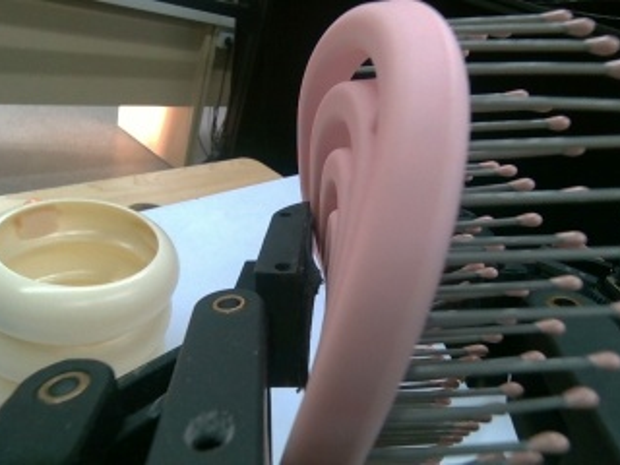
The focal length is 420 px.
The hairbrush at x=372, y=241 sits 0.05 m from the camera.
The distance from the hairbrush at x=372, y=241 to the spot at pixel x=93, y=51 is 1.69 m.
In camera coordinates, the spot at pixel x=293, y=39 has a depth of 1.34 m.
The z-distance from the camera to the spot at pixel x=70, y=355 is 0.21 m.
